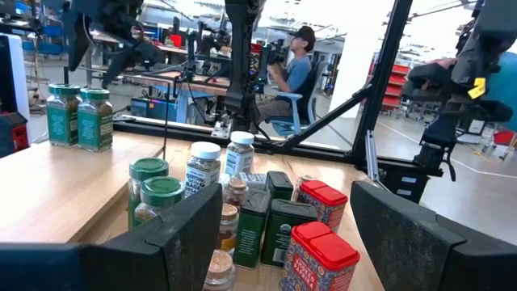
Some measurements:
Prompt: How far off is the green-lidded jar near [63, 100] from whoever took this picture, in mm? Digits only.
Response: 451

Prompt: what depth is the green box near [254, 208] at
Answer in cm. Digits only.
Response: 30.7

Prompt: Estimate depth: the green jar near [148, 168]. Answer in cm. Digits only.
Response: 29.9

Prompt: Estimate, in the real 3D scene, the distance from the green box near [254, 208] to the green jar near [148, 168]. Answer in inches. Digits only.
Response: 5.1

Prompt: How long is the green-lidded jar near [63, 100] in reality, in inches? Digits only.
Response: 4.4

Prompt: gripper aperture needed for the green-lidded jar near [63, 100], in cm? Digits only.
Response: 5.2

